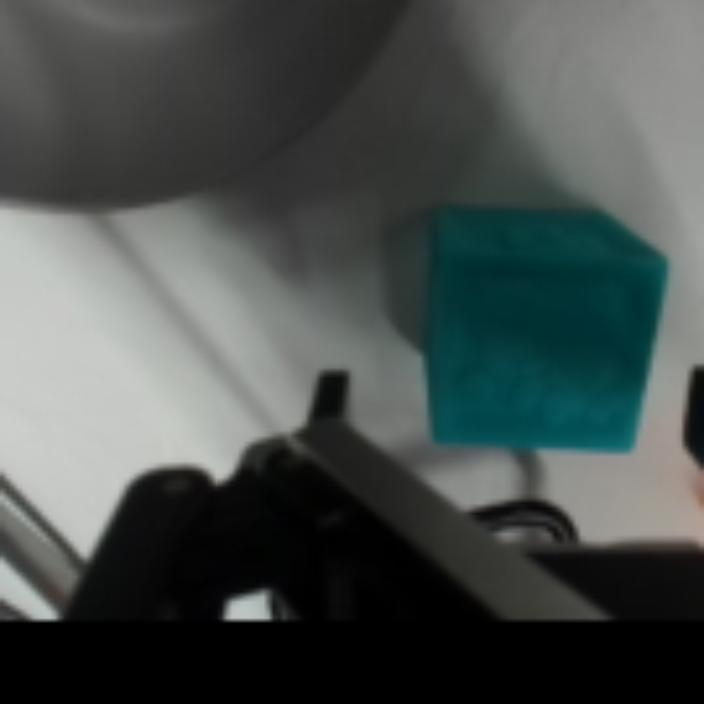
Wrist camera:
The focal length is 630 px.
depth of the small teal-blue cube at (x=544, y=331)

Around 15.8 cm.

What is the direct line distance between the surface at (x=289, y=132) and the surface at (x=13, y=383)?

My estimate is 15.7 cm.

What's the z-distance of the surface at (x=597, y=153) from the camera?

The camera is 18.8 cm from the surface at (x=597, y=153).

